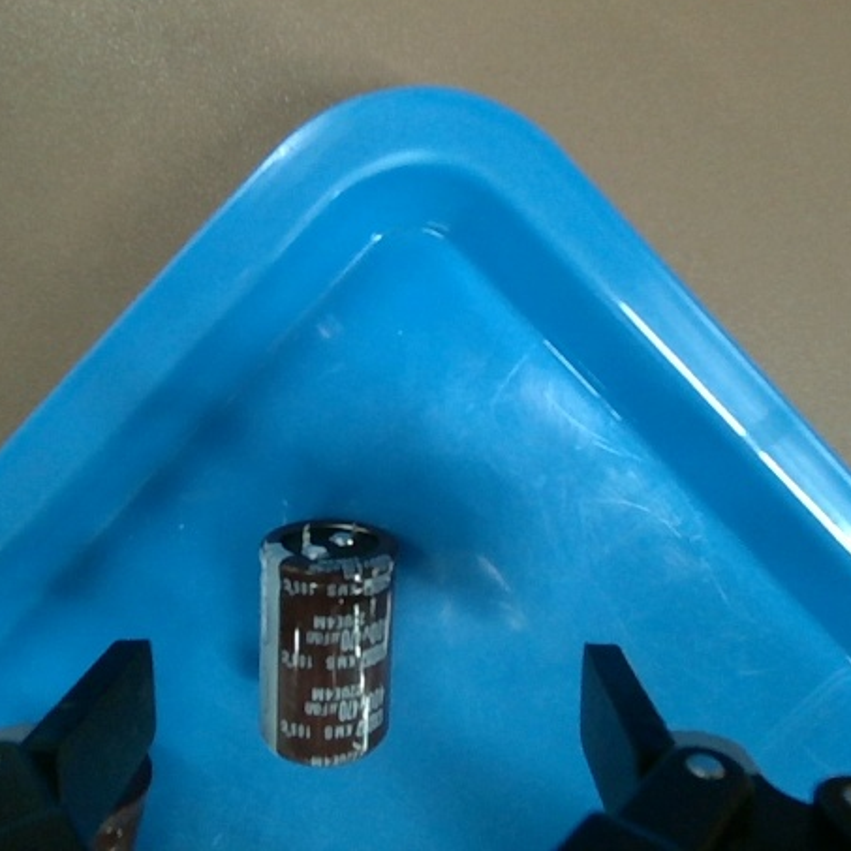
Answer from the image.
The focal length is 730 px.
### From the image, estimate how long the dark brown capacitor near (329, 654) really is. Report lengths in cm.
5.2

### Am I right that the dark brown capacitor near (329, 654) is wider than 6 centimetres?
No

